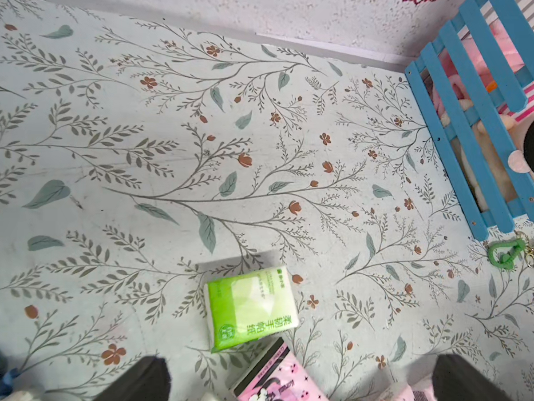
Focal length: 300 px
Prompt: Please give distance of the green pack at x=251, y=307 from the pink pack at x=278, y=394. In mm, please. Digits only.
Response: 69

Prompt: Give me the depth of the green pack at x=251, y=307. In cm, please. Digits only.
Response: 25.9

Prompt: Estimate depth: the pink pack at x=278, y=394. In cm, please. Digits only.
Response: 24.7

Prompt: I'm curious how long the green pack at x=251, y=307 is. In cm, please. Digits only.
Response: 7.4

